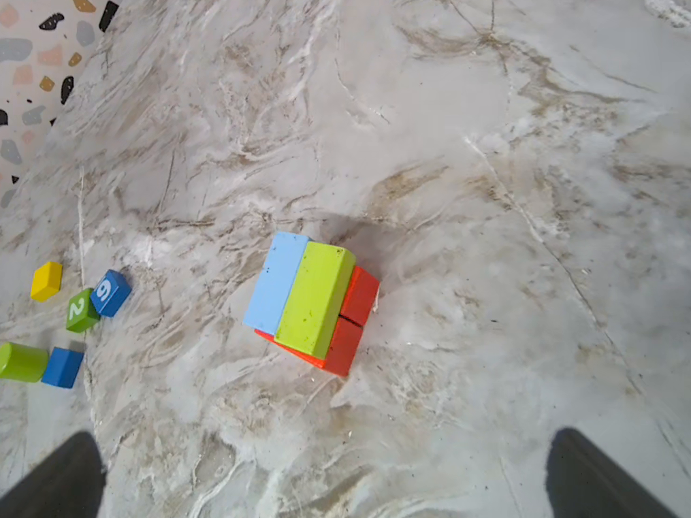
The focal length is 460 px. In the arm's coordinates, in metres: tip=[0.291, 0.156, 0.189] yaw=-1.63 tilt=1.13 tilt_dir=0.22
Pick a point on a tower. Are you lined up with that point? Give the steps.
Tower: at (309, 301)
Going straight down, the gripper lands at: (506, 490)
Error right in the picture ≈ -0.082 m
Error up in the picture ≈ 0.089 m
Picture right, in the arm's axes = (cos(yaw), sin(yaw)) = (cos(-1.63), sin(-1.63)) = (-0.059, -0.998)
Picture up, in the arm's axes = (-sin(yaw), cos(yaw)) = (0.998, -0.059)
Move = error right × picture right + error up × picture up = -0.082 × (-0.059, -0.998) + 0.089 × (0.998, -0.059) = (0.094, 0.077) m
New position = tip + move = (0.291, 0.156) + (0.094, 0.077) = (0.385, 0.233) m
Length of the move = √(0.094² + 0.077²) = 0.122 m
Lined up (within 0.02 m)? 0.122 ≥ 0.02, so no
